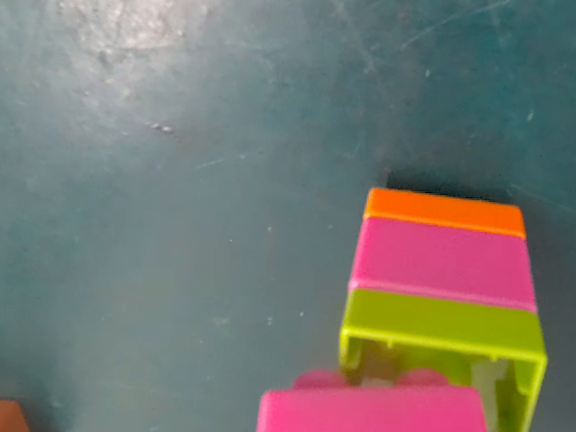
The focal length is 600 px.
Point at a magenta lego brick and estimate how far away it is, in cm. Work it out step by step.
Position in the image: (410, 260)
Endpoints: (357, 252), (530, 274)
Apparent size = √((530 − 357)² + (274 − 252)²) = 174 px
Actual size ≈ 3.3 cm
Depth = focal length × actual size / apparent size = 600 × 3.3 / 174 = 11.4 cm
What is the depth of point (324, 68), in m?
0.125
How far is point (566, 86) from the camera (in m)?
0.120
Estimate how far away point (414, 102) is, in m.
0.126
